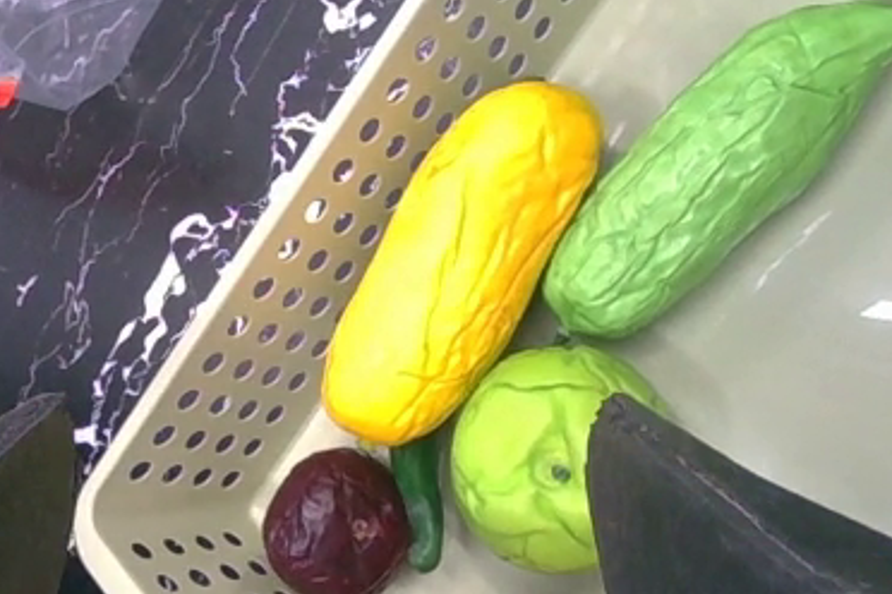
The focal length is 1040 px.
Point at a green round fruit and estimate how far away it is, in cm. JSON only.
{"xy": [528, 417], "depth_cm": 28.1}
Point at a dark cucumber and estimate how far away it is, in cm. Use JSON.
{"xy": [413, 458], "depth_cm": 33.0}
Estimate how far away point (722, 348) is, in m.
0.318
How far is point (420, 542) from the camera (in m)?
0.330
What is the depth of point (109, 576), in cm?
32.2
